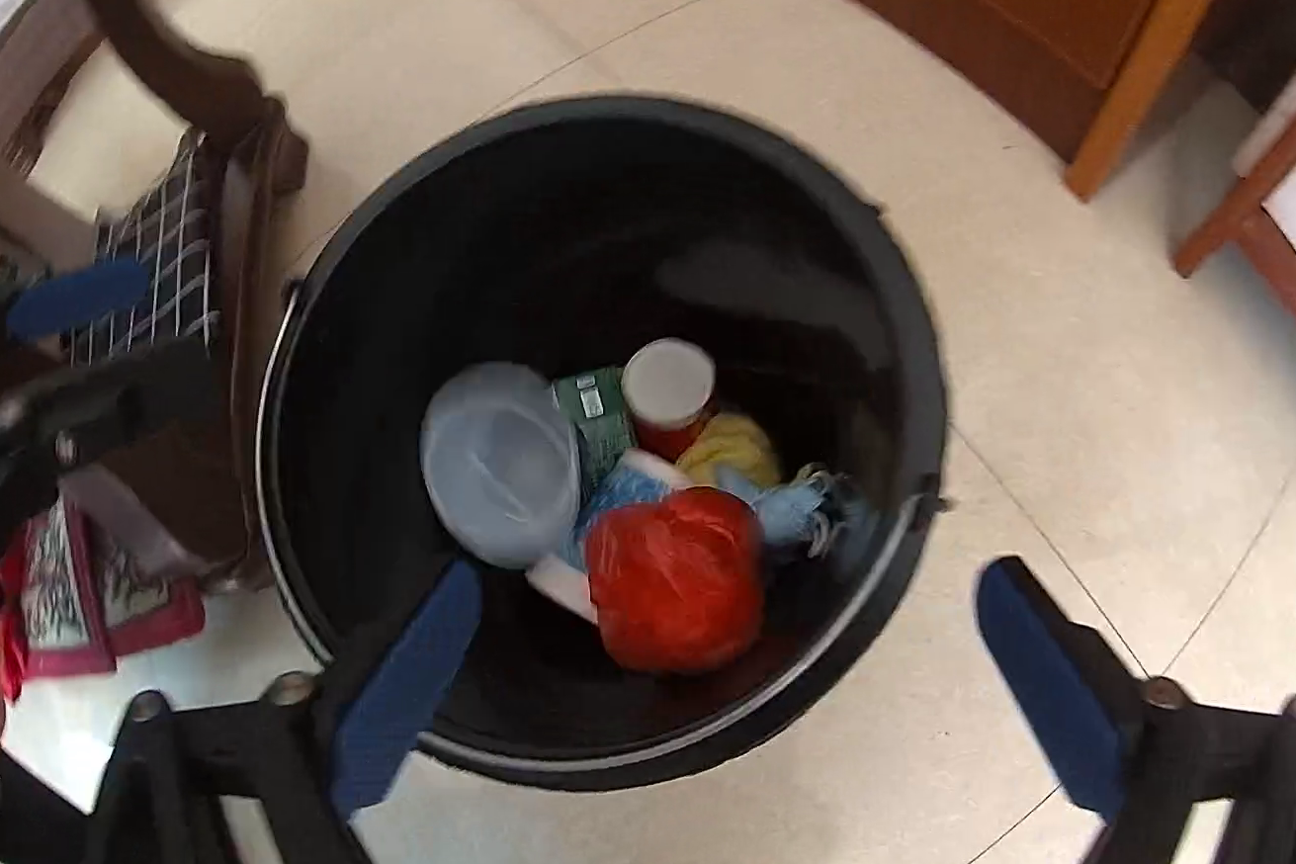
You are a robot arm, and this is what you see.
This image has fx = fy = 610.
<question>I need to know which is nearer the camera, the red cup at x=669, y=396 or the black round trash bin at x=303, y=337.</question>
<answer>The black round trash bin</answer>
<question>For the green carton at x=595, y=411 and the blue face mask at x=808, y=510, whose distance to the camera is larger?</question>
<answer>The green carton</answer>
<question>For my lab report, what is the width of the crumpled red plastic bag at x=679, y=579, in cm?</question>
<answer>6.9 cm</answer>
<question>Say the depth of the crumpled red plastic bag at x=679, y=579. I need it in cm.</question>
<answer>21.8 cm</answer>
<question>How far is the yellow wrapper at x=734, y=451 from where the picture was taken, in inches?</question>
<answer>13.4 in</answer>
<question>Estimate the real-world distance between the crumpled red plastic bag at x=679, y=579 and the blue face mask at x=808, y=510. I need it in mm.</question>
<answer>72 mm</answer>
